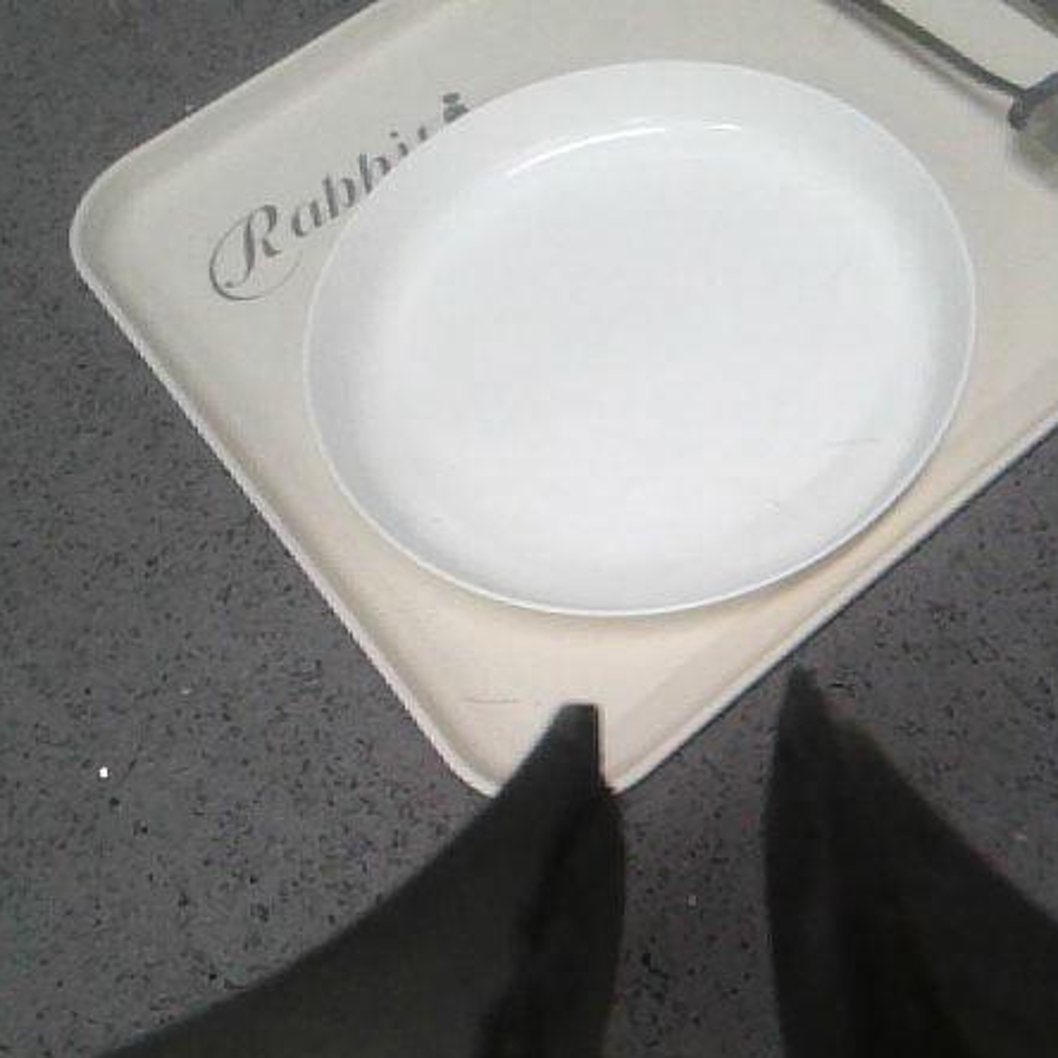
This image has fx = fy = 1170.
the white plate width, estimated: 184 millimetres.
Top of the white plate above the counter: 17 millimetres.
